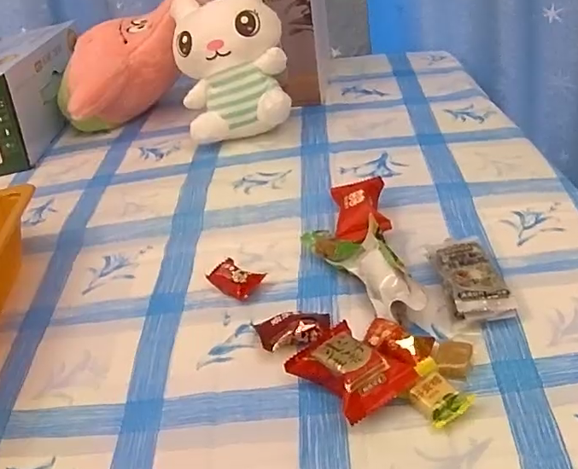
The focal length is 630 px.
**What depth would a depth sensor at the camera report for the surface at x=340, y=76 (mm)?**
Around 859 millimetres.

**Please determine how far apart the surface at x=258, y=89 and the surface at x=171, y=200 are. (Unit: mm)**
159 millimetres

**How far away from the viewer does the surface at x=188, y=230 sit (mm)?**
569 millimetres from the camera.

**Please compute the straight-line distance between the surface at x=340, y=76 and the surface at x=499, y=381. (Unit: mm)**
About 582 millimetres.

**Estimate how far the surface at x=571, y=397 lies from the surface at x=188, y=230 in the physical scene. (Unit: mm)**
approx 355 millimetres

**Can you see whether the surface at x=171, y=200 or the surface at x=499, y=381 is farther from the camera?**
The surface at x=171, y=200 is the farther one.

